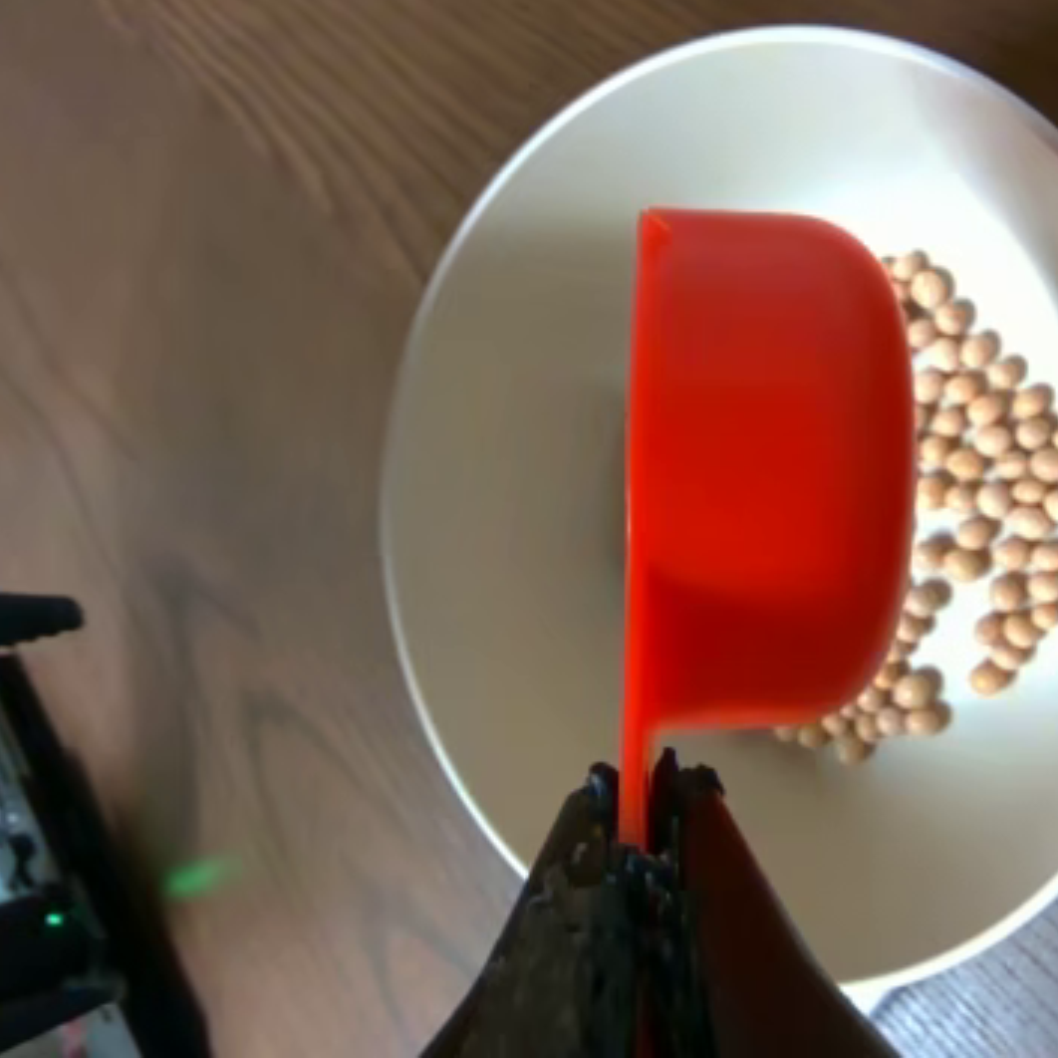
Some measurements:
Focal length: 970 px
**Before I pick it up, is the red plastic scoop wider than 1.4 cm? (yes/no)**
yes

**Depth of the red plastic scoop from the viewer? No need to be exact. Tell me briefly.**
Maybe 9 cm.

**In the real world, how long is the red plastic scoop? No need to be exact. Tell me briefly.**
I make the red plastic scoop about 5 cm.

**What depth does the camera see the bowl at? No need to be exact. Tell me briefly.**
Depth: 17 cm.

